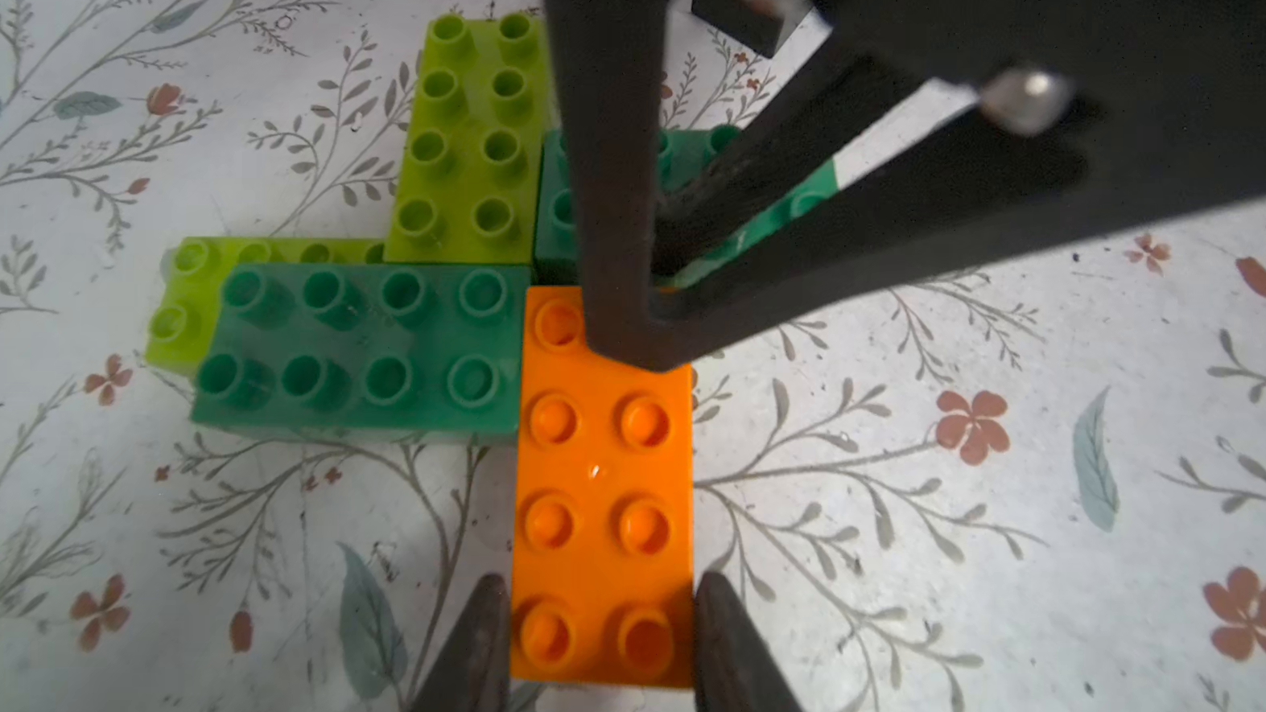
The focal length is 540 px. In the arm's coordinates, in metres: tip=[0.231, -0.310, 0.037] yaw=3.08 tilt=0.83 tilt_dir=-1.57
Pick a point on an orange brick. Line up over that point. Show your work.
Orange brick: at (602, 516)
Going straight down, the gripper lands at: (611, 599)
Error right in the image ≈ 0.000 m
Error up in the image ≈ 0.013 m
Image right, in the arm's axes = (cos(yaw), sin(yaw)) = (cos(3.08), sin(3.08)) = (-0.998, 0.062)
Image up, in the arm's axes = (-sin(yaw), cos(yaw)) = (-0.062, -0.998)
Move = error right × image right + error up × image up = 0.000 × (-0.998, 0.062) + 0.013 × (-0.062, -0.998) = (-0.001, -0.013) m
New position = tip + move = (0.231, -0.310) + (-0.001, -0.013) = (0.230, -0.323) m
Distance to move = √((-0.001)² + (-0.013)²) = 0.013 m
Lined up to begin with (within 0.02 m)? 0.013 < 0.02, so yes
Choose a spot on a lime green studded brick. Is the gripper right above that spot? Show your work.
Lime green studded brick: at (463, 217)
Going straight down, the gripper lands at: (611, 599)
Error right in the image ≈ -0.029 m
Error up in the image ≈ 0.067 m
Image right, in the arm's axes = (cos(yaw), sin(yaw)) = (cos(3.08), sin(3.08)) = (-0.998, 0.062)
Image up, in the arm's axes = (-sin(yaw), cos(yaw)) = (-0.062, -0.998)
Move = error right × image right + error up × image up = -0.029 × (-0.998, 0.062) + 0.067 × (-0.062, -0.998) = (0.025, -0.069) m
New position = tip + move = (0.231, -0.310) + (0.025, -0.069) = (0.256, -0.379) m
Distance to move = √(0.025² + (-0.069)²) = 0.073 m
Lined up (within 0.02 m)? 0.073 ≥ 0.02, so no
